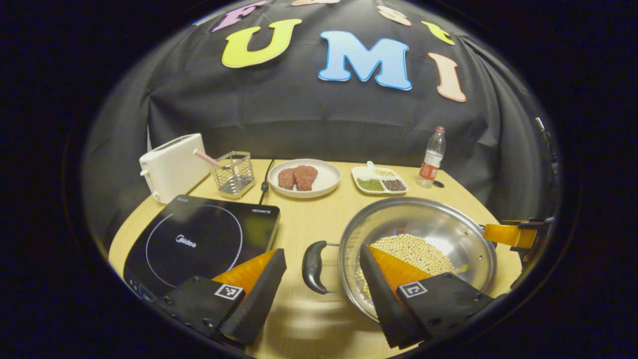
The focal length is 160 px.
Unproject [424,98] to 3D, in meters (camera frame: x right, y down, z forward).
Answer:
(0.433, -0.388, 0.462)

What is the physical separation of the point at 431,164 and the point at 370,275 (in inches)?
18.79

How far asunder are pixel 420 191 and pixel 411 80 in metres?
0.502

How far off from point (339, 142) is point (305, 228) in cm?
41.0

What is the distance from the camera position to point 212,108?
1.658 ft

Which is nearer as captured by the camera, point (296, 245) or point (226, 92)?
point (296, 245)

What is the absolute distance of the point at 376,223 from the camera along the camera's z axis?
25.4 centimetres

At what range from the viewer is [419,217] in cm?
26.4

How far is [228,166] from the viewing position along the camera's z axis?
342 mm

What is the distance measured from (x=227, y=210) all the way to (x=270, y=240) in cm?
12.2

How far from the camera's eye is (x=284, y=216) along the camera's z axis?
34.8cm

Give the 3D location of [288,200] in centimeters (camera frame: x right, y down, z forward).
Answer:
(-7.8, 5.6, 40.5)

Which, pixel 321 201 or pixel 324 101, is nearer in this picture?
pixel 321 201

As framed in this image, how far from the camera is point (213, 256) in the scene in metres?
0.175

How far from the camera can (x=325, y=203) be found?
0.399 metres

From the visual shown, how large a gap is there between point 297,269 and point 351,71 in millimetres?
689

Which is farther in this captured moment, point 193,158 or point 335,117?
point 335,117

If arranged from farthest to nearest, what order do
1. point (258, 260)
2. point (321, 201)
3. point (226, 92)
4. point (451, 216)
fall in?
1. point (226, 92)
2. point (321, 201)
3. point (451, 216)
4. point (258, 260)

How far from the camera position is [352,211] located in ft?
1.214

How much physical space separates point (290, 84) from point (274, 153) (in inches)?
12.92

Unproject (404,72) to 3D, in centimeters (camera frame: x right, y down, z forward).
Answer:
(34.4, -49.6, 42.1)

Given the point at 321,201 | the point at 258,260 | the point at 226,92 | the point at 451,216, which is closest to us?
the point at 258,260

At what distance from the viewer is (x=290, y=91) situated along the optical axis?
1.643ft
